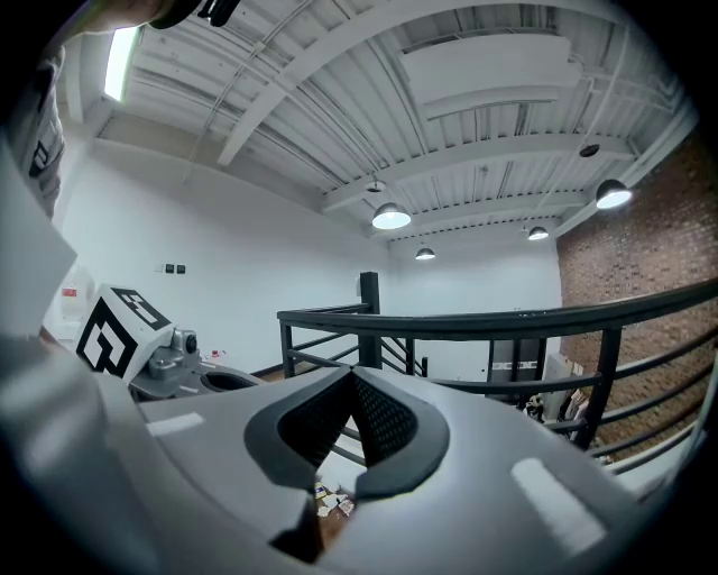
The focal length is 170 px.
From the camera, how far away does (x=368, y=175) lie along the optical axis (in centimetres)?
247.6

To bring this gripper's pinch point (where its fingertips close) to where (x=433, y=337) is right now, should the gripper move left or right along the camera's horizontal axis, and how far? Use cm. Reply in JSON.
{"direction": "right", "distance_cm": 25.1}

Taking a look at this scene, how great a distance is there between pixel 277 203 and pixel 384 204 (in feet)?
5.118

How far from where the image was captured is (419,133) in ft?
5.310

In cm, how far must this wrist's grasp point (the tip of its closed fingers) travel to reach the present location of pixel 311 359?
79.1

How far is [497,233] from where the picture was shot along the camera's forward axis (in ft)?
13.693

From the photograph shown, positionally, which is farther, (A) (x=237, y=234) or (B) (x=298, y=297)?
(B) (x=298, y=297)

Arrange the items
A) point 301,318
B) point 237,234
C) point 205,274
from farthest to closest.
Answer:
point 237,234, point 205,274, point 301,318

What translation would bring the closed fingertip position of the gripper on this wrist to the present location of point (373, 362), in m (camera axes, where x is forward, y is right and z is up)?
(1.617, 0.201, -0.795)

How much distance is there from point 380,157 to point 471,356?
231.35 inches

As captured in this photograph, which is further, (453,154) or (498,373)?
(498,373)

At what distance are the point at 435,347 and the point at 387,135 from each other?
18.818 feet

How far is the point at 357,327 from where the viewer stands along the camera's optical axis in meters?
0.645

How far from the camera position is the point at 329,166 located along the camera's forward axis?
2.285 metres

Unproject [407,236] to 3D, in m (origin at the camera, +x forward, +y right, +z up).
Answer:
(5.572, 1.814, 1.620)

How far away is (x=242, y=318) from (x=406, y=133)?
3.071 m

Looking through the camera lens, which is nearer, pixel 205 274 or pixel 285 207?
pixel 205 274

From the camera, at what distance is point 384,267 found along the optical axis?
5.356 metres

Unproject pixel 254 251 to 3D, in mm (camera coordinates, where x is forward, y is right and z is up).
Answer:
(2000, -1313, 423)

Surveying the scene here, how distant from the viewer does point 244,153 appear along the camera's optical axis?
5.616 feet

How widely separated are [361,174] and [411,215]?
1966mm

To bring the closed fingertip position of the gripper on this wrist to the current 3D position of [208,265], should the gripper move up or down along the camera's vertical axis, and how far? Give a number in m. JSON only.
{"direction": "up", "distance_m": 0.251}

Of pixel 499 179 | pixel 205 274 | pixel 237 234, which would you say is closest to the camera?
pixel 205 274

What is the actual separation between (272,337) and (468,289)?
5339 millimetres

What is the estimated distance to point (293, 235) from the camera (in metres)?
2.521

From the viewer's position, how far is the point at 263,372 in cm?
199.2

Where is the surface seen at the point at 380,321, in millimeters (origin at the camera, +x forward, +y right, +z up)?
(582, 91, -134)
